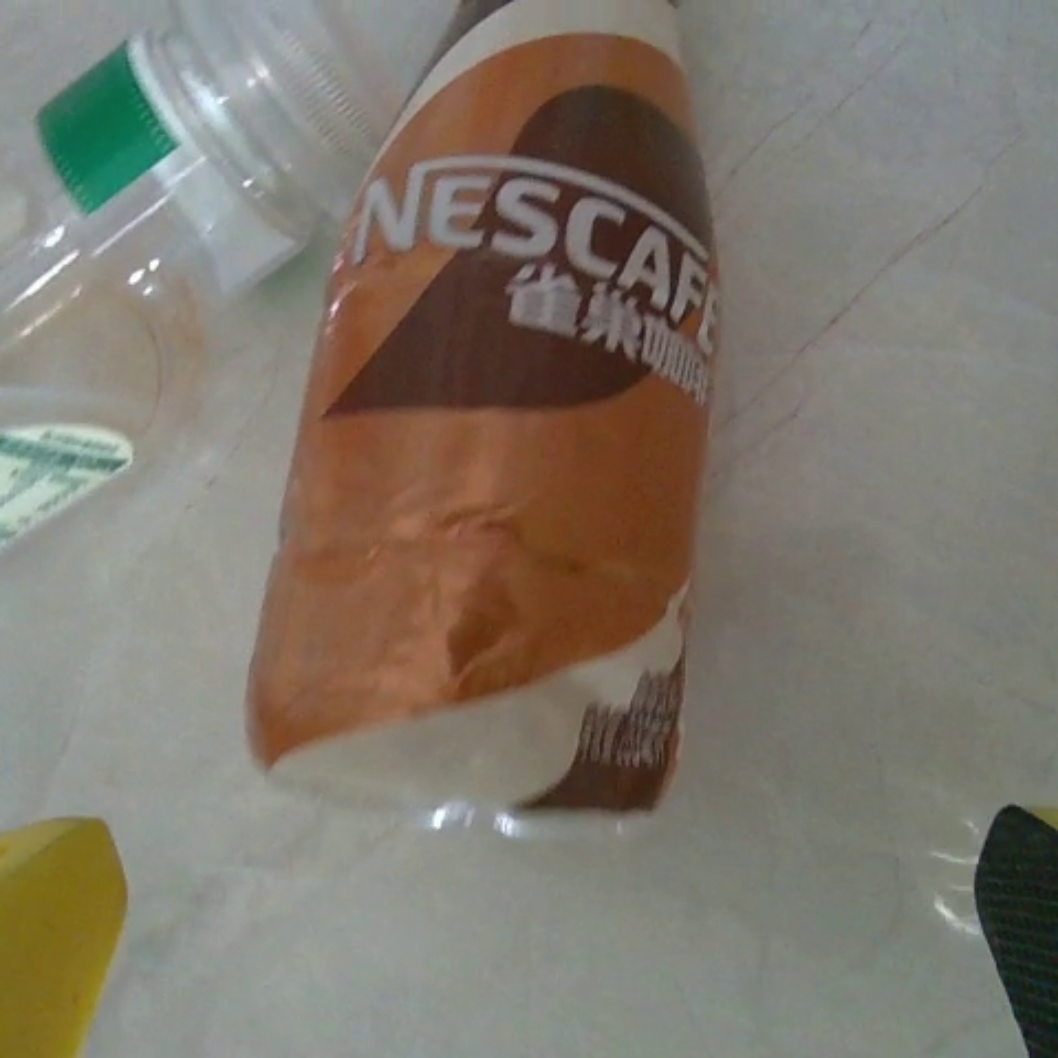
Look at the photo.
Of the green cap located at (x=106, y=122) and the copper-brown Nescafe bottle located at (x=503, y=463), how many sit further right in the photo than the copper-brown Nescafe bottle located at (x=503, y=463): none or one? -> None
To drag the green cap located at (x=106, y=122) toward the middle of the image, which side of it do you hold, left or right? -> Right
